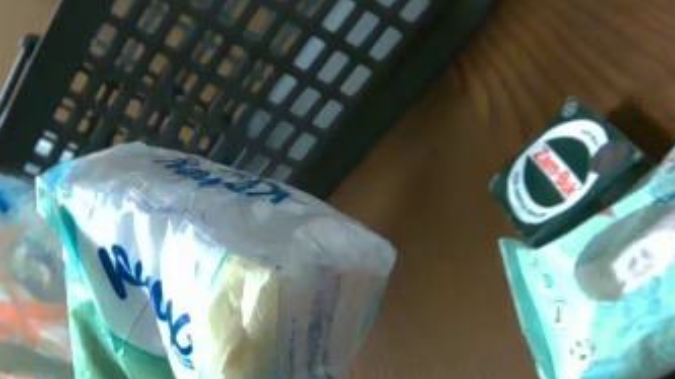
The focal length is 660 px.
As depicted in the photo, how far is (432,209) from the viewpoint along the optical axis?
0.448 m

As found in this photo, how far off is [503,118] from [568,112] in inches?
3.57

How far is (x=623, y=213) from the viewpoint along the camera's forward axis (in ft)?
0.847

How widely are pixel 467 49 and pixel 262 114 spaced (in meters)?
0.163

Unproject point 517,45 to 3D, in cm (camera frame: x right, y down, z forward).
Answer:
(11.7, -9.6, 46.1)

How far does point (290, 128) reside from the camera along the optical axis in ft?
1.762

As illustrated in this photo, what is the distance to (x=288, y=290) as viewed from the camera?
7.6 cm

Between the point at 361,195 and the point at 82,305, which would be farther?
the point at 361,195

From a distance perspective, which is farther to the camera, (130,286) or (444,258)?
(444,258)

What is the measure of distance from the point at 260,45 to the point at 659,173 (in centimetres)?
30.4

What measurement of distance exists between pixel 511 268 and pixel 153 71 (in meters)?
0.309

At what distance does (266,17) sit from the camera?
1.554 feet

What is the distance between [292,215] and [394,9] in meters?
0.425

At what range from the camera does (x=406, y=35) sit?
0.505m

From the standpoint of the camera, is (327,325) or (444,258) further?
(444,258)

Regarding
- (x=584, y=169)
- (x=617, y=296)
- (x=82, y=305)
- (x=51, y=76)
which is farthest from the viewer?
(x=51, y=76)

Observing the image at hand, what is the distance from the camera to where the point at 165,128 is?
51.3 cm

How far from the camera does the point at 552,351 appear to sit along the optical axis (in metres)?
0.274

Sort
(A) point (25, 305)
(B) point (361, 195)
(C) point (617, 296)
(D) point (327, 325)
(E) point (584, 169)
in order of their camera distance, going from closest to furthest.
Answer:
(D) point (327, 325), (C) point (617, 296), (E) point (584, 169), (B) point (361, 195), (A) point (25, 305)

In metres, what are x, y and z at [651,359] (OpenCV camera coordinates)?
(0.108, 0.060, 0.247)

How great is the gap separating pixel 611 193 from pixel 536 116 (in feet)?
0.376

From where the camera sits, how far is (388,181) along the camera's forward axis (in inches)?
20.39

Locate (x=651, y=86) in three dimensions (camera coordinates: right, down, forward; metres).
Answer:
(0.150, -0.050, 0.344)
